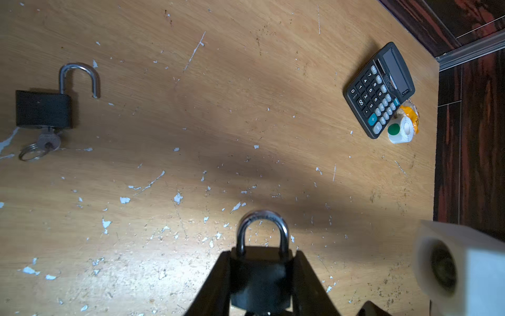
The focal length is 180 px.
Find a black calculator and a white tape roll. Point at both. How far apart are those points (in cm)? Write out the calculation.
Black calculator: pixel (381, 87), depth ≈ 35.5 cm
White tape roll: pixel (400, 128), depth ≈ 37.7 cm
Offset across the image ≈ 9.3 cm
Depth offset = 37.7 - 35.5 = 2.2 cm
Total distance = √(offset across the image² + depth offset²) = √(9.3² + 2.2²) = 9.6 cm
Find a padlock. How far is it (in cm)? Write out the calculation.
Position in the image: (260, 266)
Opposite edges: (230, 262), (292, 262)
Span in pixels = 292 - 230 = 62 px
Actual span ≈ 2.9 cm
Distance from the camera = focal length · actual span / span in pixels = 180 · 2.9 / 62 = 8.4 cm
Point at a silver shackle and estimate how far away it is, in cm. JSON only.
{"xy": [263, 214], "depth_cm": 8.4}
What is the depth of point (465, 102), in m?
0.510
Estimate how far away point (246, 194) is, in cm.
24.4
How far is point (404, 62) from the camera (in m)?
0.356
